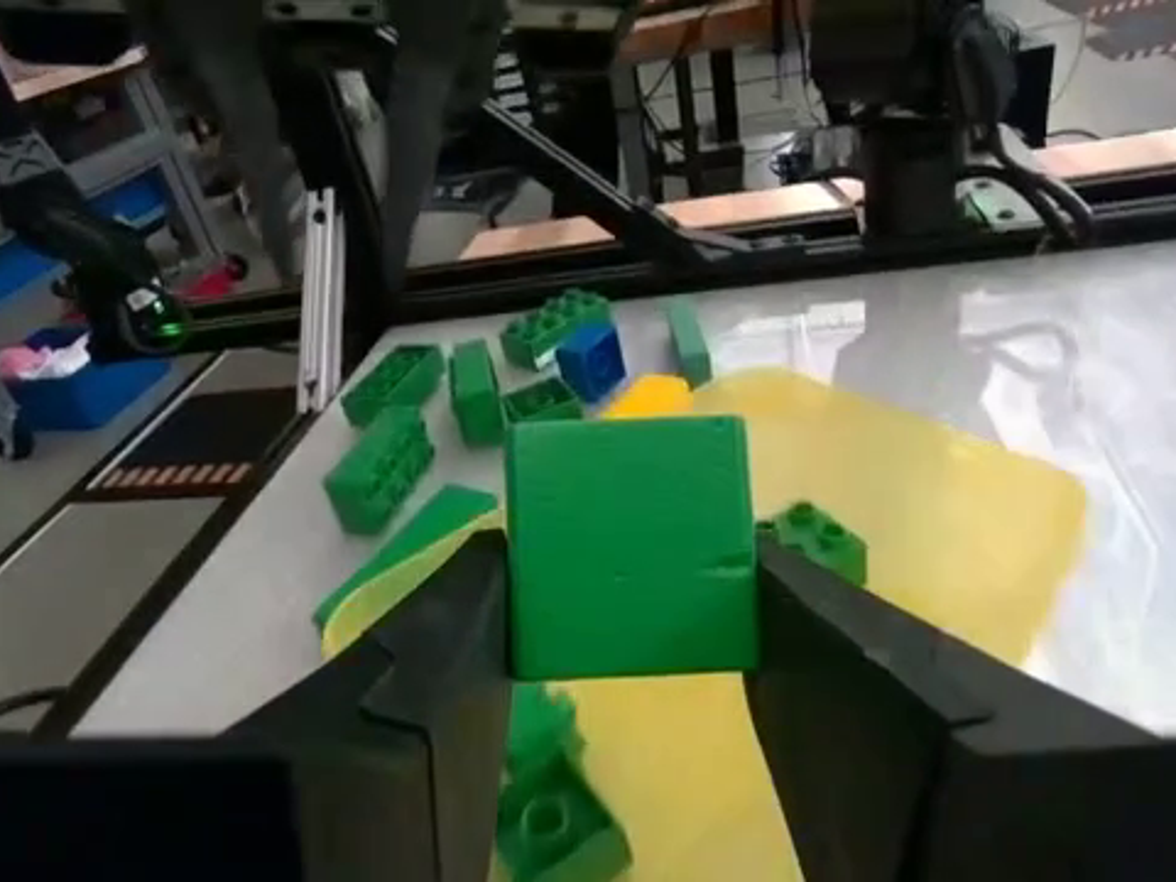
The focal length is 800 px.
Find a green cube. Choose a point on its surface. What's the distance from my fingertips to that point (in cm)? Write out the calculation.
Where the fingertips would meet: at (616, 578), depth ≈ 10.9 cm
Green cube: at (403, 378), depth ≈ 45.2 cm
Ahead = object depth - fingertip depth = 45.2 - 10.9 = 34.3 cm
Right of the fingertips ≈ -8.7 cm
Down from the fingertips ≈ -5.4 cm
Distance = √(ahead² + right² + down²) = √(34.3² + (-8.7)² + (-5.4)²) = 35.8 cm
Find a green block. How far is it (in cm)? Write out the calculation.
Location: (630, 518)
Edge pixels: (626, 421), (636, 673)
Size in pixels = √((636 - 626)² + (673 - 421)²) = 252 px
True size ≈ 2.9 cm
Depth = focal length · true size / size in pixels = 800 · 2.9 / 252 = 9.2 cm
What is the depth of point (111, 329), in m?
0.64
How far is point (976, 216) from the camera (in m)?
0.47
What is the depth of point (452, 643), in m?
0.07
